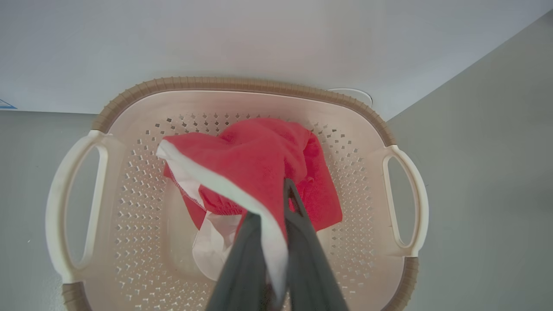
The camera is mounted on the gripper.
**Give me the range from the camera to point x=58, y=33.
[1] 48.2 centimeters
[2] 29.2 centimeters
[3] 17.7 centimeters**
[3]

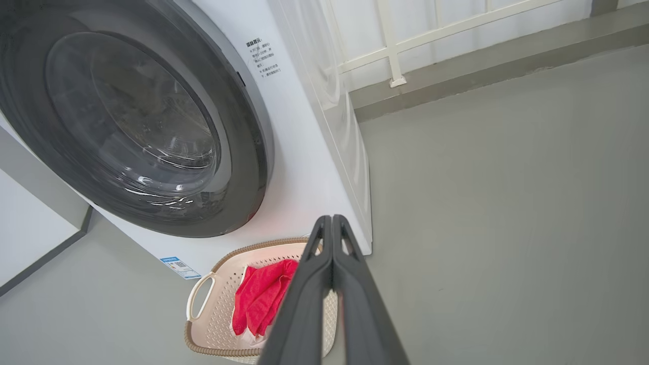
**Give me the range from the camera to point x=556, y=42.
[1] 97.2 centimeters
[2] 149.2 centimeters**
[1]

